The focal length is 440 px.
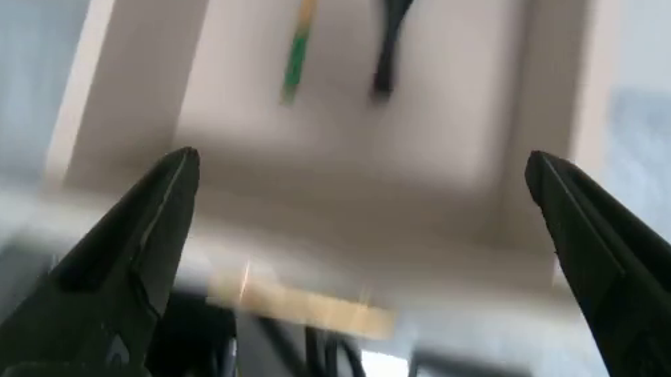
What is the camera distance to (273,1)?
0.445 meters

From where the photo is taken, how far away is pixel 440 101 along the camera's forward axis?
0.442m

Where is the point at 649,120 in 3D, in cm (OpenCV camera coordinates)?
(60.3, -13.1, 83.0)

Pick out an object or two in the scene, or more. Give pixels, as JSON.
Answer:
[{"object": "gold bar", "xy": [296, 301]}]

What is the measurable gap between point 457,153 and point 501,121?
5.5cm

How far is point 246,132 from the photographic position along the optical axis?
437 millimetres

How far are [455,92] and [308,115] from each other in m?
0.153

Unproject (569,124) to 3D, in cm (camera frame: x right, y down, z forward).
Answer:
(16.6, -4.6, 30.8)

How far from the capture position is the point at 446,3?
44.9 cm

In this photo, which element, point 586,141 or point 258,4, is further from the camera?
point 258,4

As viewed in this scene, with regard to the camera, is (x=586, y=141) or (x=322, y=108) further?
(x=322, y=108)

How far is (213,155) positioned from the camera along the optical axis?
1.418 feet

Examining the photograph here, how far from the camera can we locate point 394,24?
1.401 ft

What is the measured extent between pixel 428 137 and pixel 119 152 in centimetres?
28.1

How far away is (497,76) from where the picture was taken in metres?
0.443

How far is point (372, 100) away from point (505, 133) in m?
0.136

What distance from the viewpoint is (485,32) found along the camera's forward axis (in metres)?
0.448
